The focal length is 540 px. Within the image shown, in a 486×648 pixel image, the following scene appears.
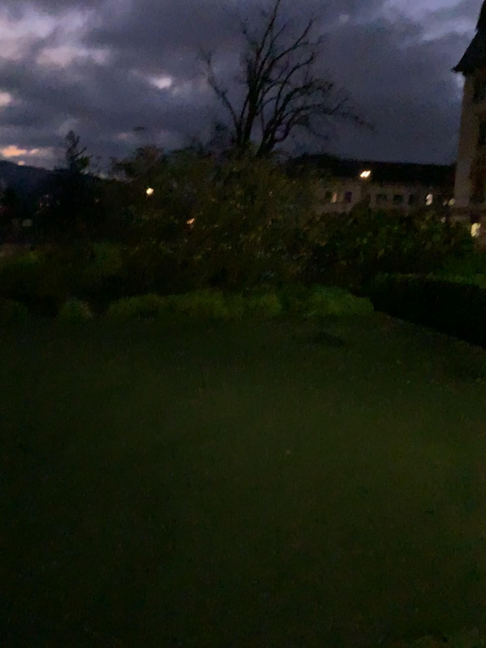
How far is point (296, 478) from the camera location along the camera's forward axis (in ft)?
10.4

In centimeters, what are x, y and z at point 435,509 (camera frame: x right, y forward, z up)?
(102, 286, -102)

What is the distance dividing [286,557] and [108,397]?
2.33 meters

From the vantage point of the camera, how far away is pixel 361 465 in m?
3.34

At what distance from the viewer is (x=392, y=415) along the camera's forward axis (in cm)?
426

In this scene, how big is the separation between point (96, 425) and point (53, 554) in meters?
1.44

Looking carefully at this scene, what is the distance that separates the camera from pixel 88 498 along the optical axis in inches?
113

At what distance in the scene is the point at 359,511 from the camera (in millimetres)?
2803

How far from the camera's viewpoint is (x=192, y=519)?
8.84ft

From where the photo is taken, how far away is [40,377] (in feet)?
15.4

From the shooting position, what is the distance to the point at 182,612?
2.10m

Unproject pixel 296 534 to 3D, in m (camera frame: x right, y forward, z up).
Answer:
(0.26, 2.59, -1.04)

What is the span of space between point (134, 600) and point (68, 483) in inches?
40.9

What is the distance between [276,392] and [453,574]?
2478mm

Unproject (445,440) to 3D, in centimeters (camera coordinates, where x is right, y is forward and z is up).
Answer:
(142, 377, -86)

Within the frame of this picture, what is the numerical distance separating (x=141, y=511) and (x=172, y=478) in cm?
38

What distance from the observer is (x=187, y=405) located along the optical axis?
426 cm
